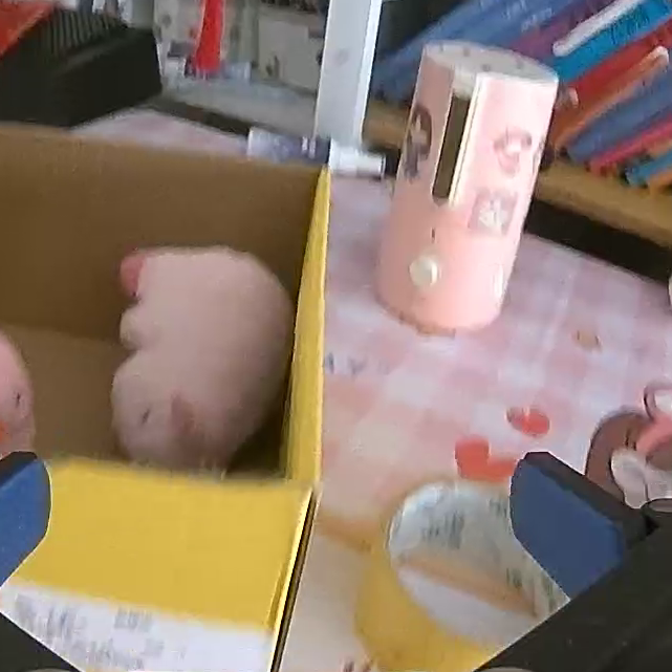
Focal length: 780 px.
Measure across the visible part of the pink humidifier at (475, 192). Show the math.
True size ≈ 7.8 cm
Edge pixels: (398, 173), (527, 206)
Size in the image = √((527 − 398)² + (206 − 173)²) = 133 px
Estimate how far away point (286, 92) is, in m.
0.826
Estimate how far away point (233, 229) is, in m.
0.372
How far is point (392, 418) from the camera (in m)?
0.396
